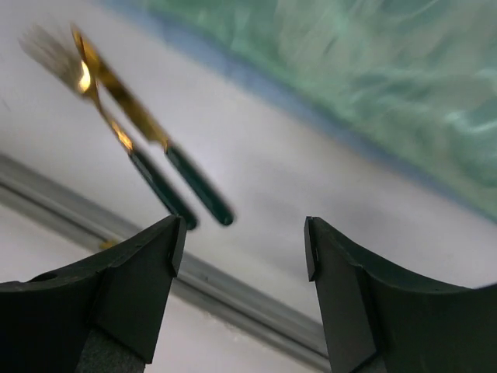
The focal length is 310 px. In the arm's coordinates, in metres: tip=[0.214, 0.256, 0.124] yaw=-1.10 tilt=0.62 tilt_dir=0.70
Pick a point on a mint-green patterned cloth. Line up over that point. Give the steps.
Mint-green patterned cloth: pixel (402, 69)
Where the gripper would land: (270, 172)
Gap right in the picture ≈ 0.092 m
Gap up in the picture ≈ 0.079 m
Picture right, in the arm's axes = (cos(yaw), sin(yaw)) = (cos(-1.10), sin(-1.10)) = (0.454, -0.891)
Picture up, in the arm's axes = (-sin(yaw), cos(yaw)) = (0.891, 0.454)
Move = gap right × picture right + gap up × picture up = 0.092 × (0.454, -0.891) + 0.079 × (0.891, 0.454) = (0.112, -0.046) m
Target = tip + move = (0.214, 0.256) + (0.112, -0.046) = (0.326, 0.210) m
Distance to move = √(0.112² + (-0.046)²) = 0.121 m
Lined up already (within 0.02 m)? 0.121 ≥ 0.02, so no
